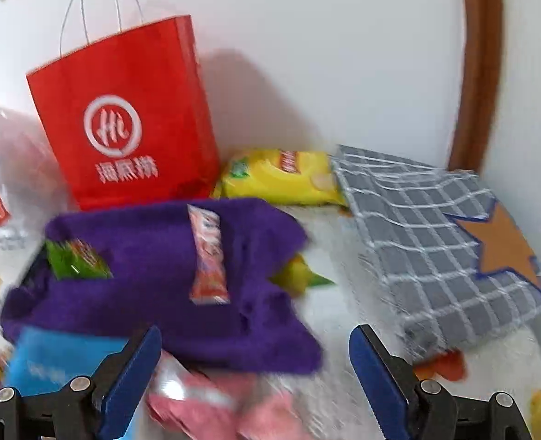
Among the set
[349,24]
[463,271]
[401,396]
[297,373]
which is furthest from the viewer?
[349,24]

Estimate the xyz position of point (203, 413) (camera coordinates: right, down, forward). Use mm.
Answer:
(-43, 125, 151)

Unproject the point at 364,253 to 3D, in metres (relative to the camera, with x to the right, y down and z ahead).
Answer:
(0.114, 0.038, 0.330)

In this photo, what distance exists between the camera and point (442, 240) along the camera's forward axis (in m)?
0.313

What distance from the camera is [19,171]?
0.303 meters

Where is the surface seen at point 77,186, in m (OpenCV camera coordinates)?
(-0.288, -0.058, 0.356)

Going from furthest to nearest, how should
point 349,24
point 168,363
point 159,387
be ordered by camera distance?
point 349,24, point 168,363, point 159,387

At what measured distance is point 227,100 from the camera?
42.3 cm

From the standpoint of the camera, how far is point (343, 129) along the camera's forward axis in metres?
0.463

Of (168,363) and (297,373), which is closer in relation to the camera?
(168,363)

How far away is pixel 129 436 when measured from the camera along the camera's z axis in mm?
128

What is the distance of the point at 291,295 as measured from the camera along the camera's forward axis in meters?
0.283

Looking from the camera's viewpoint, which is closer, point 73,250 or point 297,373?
point 297,373

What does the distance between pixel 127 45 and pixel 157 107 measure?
0.086m

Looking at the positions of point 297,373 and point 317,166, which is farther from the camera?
point 317,166

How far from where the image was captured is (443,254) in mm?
292

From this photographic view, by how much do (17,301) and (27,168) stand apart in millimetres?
208

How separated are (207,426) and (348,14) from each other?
20.60 inches

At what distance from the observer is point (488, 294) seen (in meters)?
0.238

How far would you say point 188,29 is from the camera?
10.78 inches

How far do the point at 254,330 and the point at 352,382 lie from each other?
98 mm

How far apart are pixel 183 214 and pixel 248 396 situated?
0.244 metres

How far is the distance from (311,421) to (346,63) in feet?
1.542
